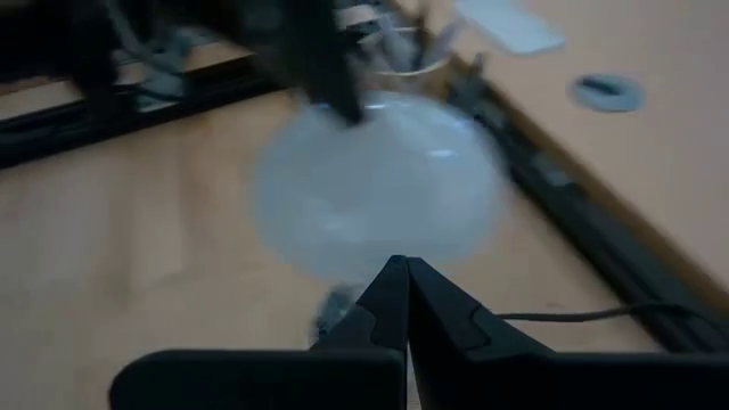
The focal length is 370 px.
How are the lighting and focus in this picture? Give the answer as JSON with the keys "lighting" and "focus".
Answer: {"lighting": "dim", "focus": "blurry"}
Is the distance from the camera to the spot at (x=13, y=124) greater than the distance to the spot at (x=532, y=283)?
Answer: yep
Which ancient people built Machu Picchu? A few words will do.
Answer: The Inca
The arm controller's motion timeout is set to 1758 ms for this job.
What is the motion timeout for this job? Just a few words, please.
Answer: 1758 ms
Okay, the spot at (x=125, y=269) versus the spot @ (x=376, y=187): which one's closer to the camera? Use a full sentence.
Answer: When the spot at (x=125, y=269) and the spot @ (x=376, y=187) are compared by distance to the camera, the closer is the spot @ (x=376, y=187).
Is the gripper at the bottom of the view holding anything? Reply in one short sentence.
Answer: I can't see anything clearly held by the gripper, though the blur makes it hard to be certain.
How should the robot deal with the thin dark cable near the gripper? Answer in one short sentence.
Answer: Move slowly and keep clear of the cable so it doesn't get snagged or pulled.
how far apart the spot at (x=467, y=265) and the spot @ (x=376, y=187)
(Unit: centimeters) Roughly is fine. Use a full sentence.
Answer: The Euclidean distance from the spot at (x=467, y=265) to the spot @ (x=376, y=187) measures 18 cm.
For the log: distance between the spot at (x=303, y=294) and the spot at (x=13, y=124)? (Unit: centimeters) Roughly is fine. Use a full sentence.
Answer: From the spot at (x=303, y=294) to the spot at (x=13, y=124) it is 43 cm.
